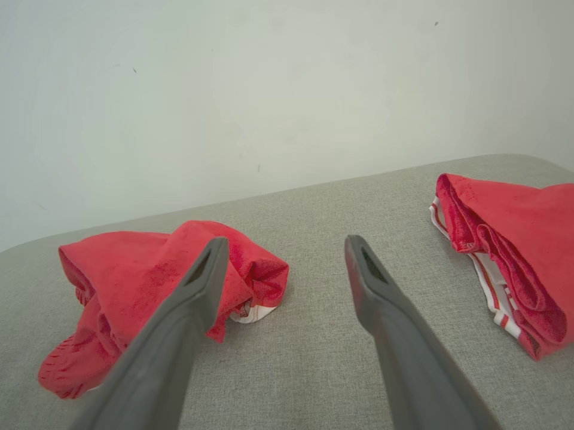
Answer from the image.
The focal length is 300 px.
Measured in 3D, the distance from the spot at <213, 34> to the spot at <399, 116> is 37.6 centimeters.
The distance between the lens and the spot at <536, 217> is 22.5 centimeters.
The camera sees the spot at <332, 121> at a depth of 59.9 centimeters.
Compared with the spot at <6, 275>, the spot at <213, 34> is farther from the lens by 10.6 centimeters.
